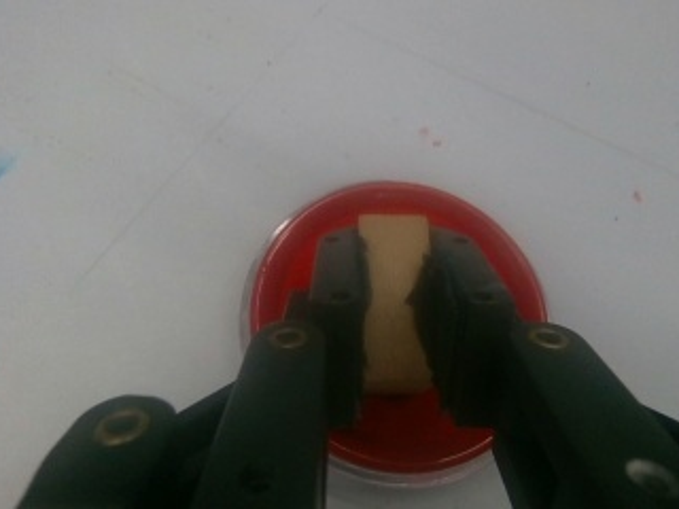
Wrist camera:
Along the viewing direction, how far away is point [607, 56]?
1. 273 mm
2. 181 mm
2. 181 mm
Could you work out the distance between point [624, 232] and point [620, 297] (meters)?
0.024 m
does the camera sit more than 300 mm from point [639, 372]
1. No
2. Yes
1. No
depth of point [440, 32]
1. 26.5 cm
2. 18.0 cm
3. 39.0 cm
2. 18.0 cm
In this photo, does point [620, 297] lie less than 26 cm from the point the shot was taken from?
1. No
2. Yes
2. Yes
